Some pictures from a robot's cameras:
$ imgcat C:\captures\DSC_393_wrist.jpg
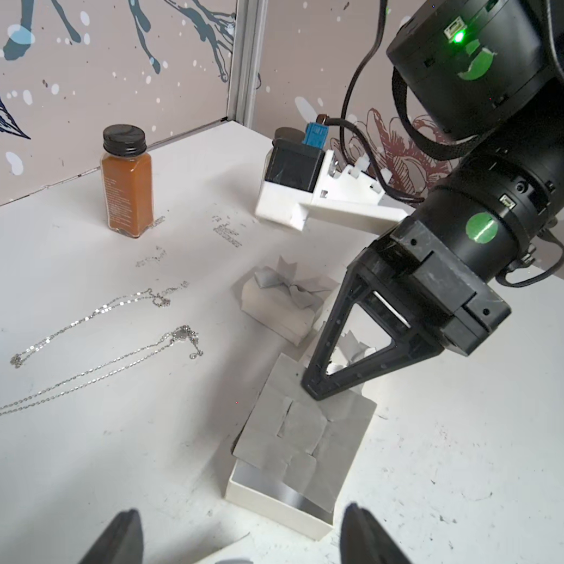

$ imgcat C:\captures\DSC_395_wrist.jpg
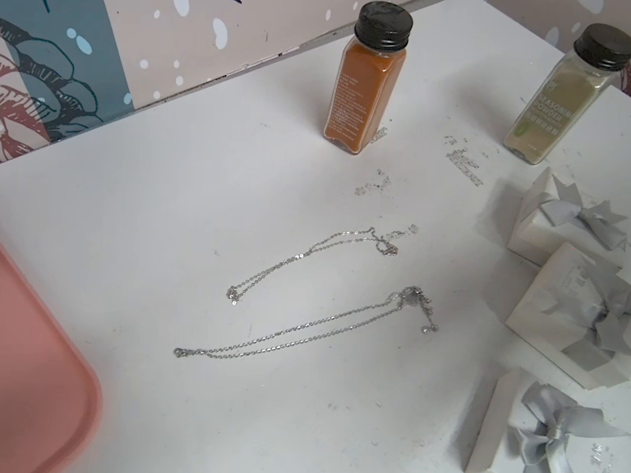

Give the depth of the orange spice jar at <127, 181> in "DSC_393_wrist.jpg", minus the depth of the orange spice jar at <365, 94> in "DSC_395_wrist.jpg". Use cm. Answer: 6.0 cm
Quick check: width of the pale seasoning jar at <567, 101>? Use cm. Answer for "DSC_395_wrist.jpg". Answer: 4.2 cm
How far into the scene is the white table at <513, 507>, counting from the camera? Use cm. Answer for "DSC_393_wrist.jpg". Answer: 28.7 cm
